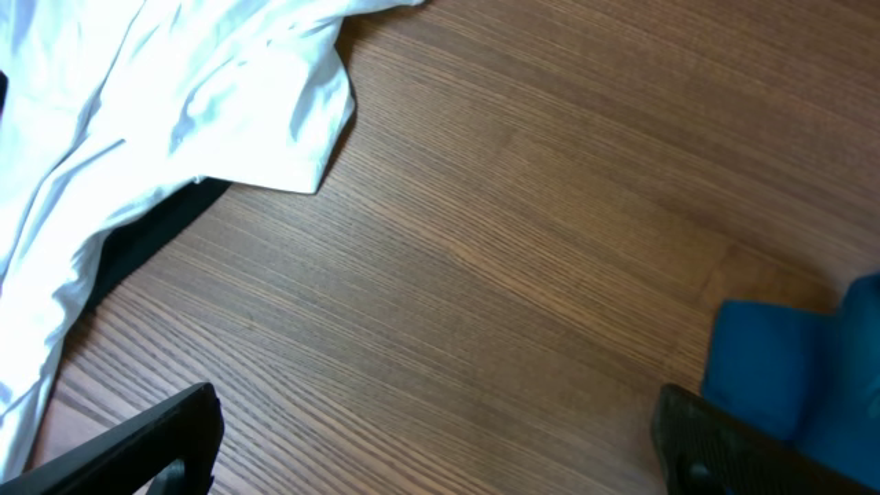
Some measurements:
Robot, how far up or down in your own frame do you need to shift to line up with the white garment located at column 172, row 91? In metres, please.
0.039 up
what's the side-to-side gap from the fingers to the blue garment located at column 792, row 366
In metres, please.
0.228 to the right
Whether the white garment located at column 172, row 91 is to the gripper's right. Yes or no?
No.
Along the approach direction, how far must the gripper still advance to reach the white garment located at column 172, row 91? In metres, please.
0.216
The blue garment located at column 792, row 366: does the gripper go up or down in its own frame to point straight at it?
down
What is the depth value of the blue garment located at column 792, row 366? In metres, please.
0.285
